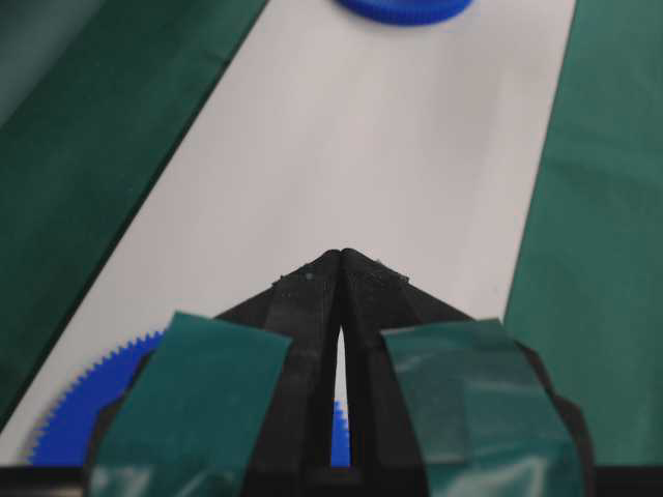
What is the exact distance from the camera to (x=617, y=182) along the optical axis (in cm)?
39.0

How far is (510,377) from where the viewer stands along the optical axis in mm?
78

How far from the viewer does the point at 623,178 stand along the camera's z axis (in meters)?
0.392

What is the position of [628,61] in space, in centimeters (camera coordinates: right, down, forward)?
(21.2, -12.5, 45.0)

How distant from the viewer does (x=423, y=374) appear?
0.264 ft

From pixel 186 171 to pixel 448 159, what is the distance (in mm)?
150

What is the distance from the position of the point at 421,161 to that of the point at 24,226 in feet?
0.722

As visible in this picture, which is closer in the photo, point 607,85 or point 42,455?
point 42,455

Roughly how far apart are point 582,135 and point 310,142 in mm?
170

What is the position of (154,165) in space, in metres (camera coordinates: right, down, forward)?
(-0.093, -0.044, 0.371)

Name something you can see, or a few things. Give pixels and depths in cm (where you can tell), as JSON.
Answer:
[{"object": "large gear", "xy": [78, 405], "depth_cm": 28.9}, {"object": "small gear", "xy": [404, 9]}]

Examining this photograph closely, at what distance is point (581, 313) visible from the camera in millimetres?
340

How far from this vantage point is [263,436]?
71 millimetres

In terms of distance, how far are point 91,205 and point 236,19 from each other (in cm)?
16.8

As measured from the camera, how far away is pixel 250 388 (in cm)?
7.7

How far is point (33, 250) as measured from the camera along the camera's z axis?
33.8 cm
